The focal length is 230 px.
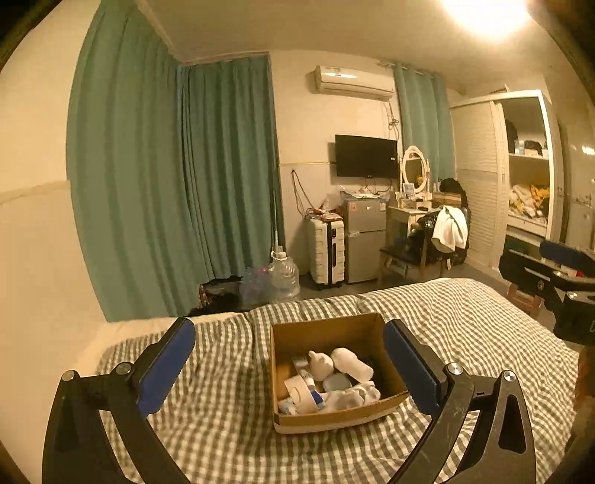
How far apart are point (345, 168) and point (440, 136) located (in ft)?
4.77

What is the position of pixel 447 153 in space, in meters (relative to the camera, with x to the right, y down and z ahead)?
(2.021, -1.293, 2.172)

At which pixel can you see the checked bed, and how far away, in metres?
(223, 410), 0.321 metres

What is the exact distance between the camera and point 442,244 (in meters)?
1.22

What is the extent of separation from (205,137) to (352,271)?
6.382 feet

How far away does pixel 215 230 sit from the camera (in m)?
2.25

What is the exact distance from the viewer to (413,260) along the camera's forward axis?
153.4 centimetres

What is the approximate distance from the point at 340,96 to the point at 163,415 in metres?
2.70

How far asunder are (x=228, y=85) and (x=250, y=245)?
172.9 centimetres

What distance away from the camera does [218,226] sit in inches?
88.08

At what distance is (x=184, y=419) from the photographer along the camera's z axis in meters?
0.29

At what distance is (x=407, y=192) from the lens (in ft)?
7.13

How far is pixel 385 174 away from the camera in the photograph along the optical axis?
86.66 inches

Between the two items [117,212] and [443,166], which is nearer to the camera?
[117,212]

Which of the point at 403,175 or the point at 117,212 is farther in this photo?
the point at 403,175

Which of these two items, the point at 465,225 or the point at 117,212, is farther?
the point at 465,225

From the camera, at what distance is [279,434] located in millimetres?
306

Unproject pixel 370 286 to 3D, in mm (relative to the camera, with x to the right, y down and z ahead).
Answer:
(762, 294, 2035)
